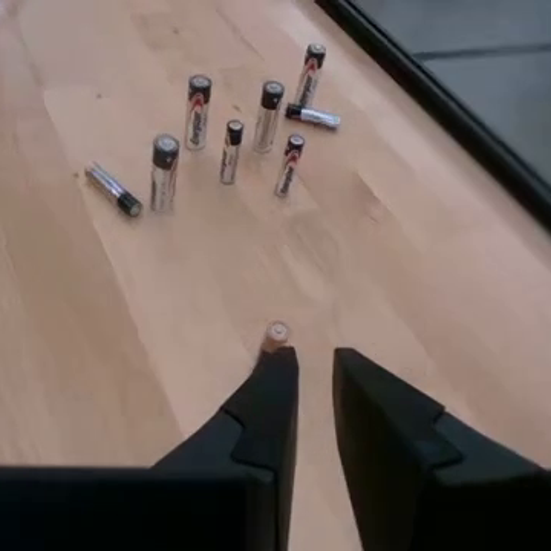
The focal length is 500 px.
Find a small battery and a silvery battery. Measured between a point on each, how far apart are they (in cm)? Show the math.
Small battery: at (273, 91), depth ≈ 31.5 cm
Silvery battery: at (317, 51), depth ≈ 35.9 cm
Gap across the image ≈ 5.6 cm
Depth gap = 35.9 − 31.5 = 4.4 cm
Straight-line distance = √(gap across the image² + depth gap²) = √(5.6² + 4.4²) = 7.1 cm
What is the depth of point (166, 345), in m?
0.247
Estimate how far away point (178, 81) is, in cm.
38.6
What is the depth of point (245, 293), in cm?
27.6
